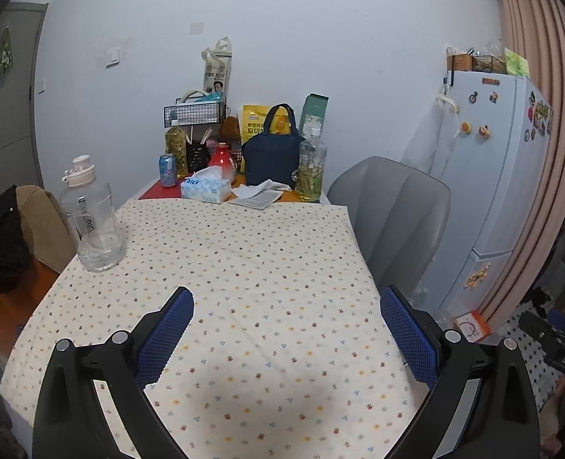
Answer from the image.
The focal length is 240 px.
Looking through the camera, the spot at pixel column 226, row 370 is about 27 cm away.
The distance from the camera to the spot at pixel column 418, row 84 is 90 cm.
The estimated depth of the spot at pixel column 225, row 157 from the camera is 76 cm.
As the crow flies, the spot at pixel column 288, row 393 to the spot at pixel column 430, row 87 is 140 cm.
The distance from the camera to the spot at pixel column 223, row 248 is 49 cm.
